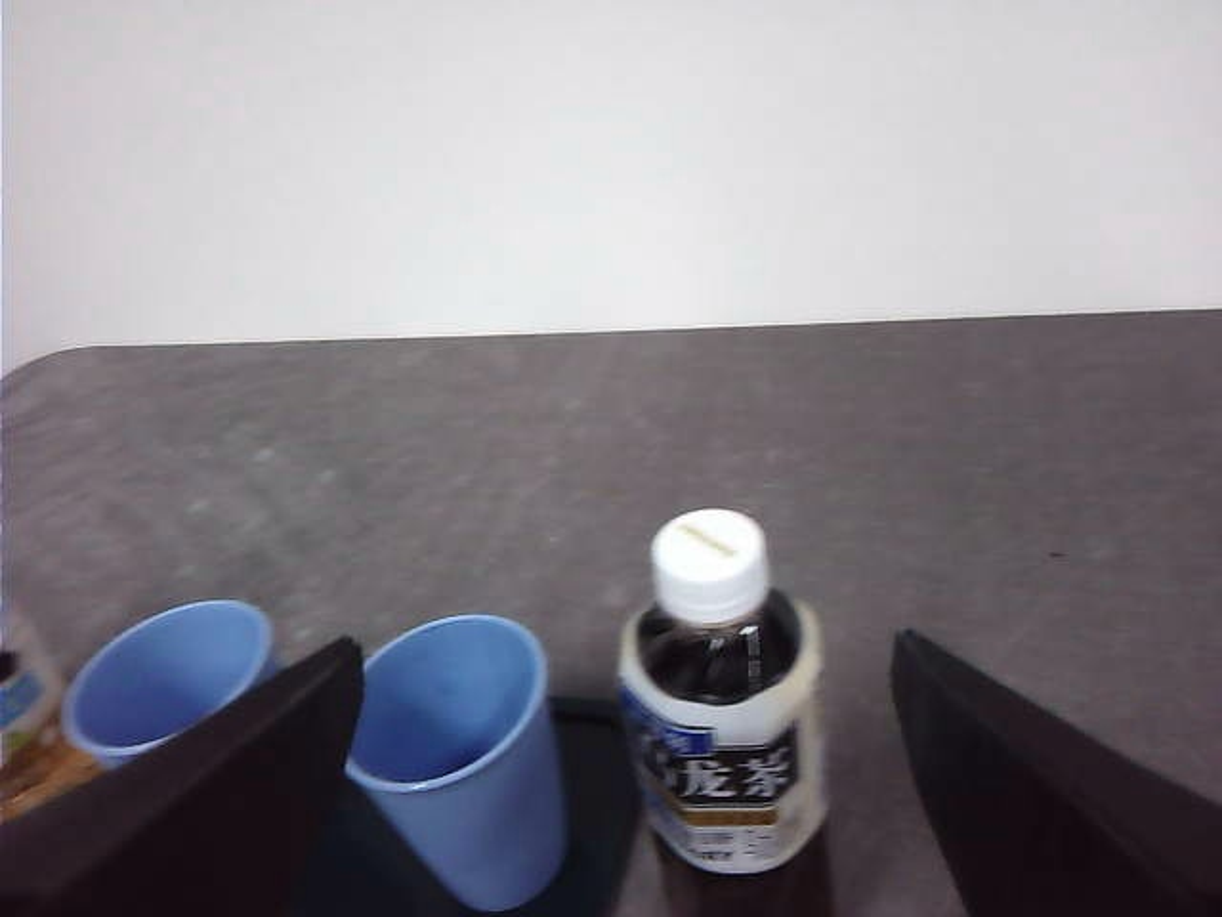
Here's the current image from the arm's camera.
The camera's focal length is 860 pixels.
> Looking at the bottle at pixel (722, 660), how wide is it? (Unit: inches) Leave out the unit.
2.2
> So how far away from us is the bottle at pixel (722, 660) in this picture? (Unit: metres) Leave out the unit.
0.237
